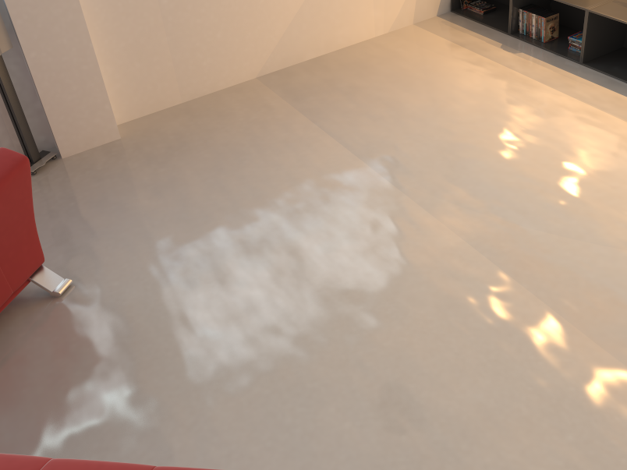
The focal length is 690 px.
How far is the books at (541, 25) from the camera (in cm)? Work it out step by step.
Endpoints: (540, 9), (540, 40)
Actual span ~ 23.6 cm
Apparent span = 40 - 9 = 31 px
Distance from the camera = focal length * actual span / apparent span = 690 * 23.6 / 31 = 525.3 cm
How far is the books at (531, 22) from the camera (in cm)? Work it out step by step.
Endpoints: (531, 5), (529, 36)
Actual span ~ 23.1 cm
Apparent span = sqrt((531 - 529)**2 + (36 - 5)**2) = 31 px
Distance from the camera = focal length * actual span / apparent span = 690 * 23.1 / 31 = 514.2 cm
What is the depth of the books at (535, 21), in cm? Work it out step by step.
Endpoints: (535, 6), (533, 38)
Actual span ~ 23.9 cm
Apparent span = sqrt((535 - 533)**2 + (38 - 6)**2) = 32 px
Distance from the camera = focal length * actual span / apparent span = 690 * 23.9 / 32 = 515.3 cm
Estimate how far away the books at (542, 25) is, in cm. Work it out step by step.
Endpoints: (543, 9), (541, 41)
Actual span ~ 23.4 cm
Apparent span = sqrt((543 - 541)**2 + (41 - 9)**2) = 32 px
Distance from the camera = focal length * actual span / apparent span = 690 * 23.4 / 32 = 504.6 cm
